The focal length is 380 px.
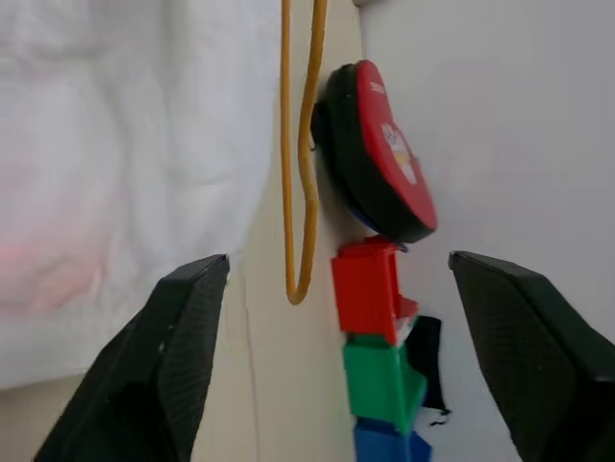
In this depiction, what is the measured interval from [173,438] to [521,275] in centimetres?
7.2

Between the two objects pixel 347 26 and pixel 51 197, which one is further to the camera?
pixel 347 26

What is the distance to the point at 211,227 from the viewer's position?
0.882 feet

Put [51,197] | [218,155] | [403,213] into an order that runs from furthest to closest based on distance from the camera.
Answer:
1. [403,213]
2. [218,155]
3. [51,197]

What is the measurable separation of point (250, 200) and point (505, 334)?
260mm

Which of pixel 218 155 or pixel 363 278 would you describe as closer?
pixel 218 155

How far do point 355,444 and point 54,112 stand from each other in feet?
1.701

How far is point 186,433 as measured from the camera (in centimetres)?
7.0

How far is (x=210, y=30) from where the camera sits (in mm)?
300

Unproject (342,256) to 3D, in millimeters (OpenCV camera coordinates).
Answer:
(52, 32, 491)

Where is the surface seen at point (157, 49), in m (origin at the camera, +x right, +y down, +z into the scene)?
(-0.095, -0.119, 0.245)

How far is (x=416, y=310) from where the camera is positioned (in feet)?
1.835

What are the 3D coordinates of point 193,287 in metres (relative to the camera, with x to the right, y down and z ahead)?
(-0.022, 0.011, 0.075)

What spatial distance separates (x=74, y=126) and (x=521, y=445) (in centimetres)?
21.8

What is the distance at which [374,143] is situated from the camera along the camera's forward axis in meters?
0.412

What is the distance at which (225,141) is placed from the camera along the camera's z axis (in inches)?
11.80

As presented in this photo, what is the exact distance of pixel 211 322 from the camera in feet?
0.293

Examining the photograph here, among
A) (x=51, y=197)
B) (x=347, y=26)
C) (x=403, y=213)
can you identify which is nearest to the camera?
(x=51, y=197)

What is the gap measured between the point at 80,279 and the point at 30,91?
3.57 inches

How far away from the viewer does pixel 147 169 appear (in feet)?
0.742

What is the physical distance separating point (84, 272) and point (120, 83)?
111 millimetres

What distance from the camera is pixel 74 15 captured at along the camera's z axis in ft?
0.645

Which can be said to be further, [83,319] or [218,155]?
[218,155]
